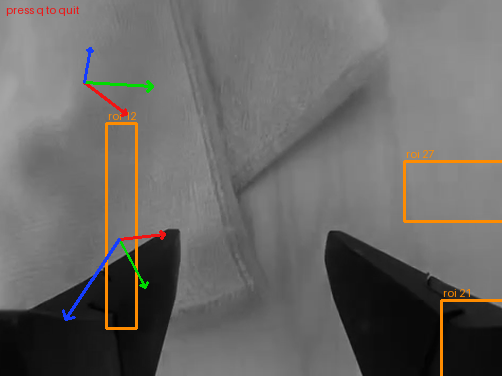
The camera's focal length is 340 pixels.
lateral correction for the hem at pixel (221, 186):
left
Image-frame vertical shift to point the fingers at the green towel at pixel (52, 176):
up
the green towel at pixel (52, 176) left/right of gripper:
left
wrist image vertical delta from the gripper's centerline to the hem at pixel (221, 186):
up by 0.5 inches
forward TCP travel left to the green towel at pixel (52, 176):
1.6 inches
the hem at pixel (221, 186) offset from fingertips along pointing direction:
1.0 inches
